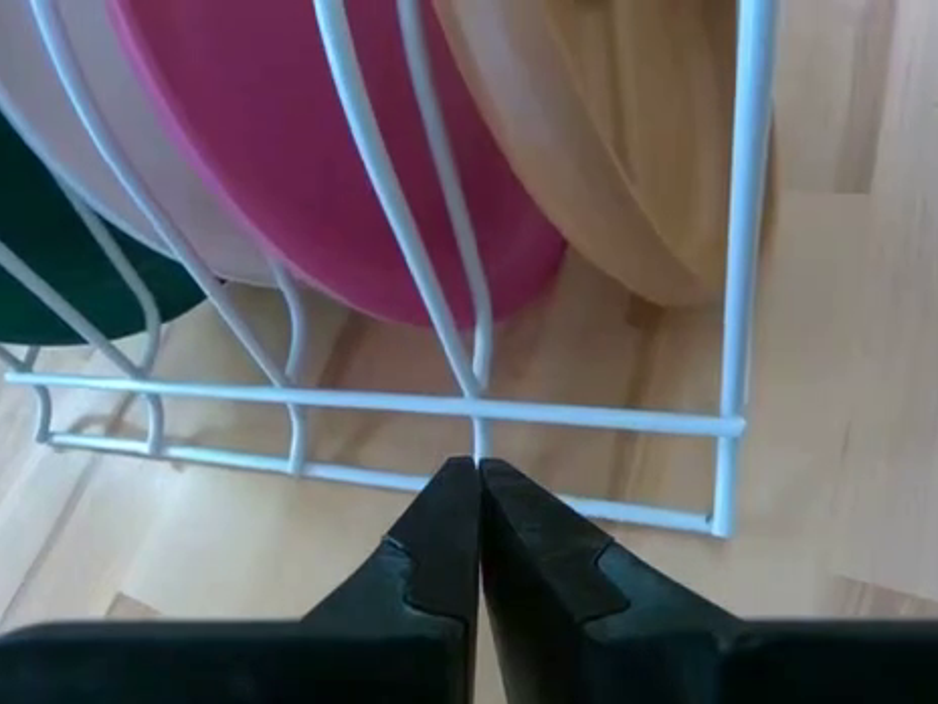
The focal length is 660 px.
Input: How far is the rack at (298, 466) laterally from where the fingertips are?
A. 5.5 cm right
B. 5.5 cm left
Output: B
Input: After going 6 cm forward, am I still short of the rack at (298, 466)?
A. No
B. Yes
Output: B
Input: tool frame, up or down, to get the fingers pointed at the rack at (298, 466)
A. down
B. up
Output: A
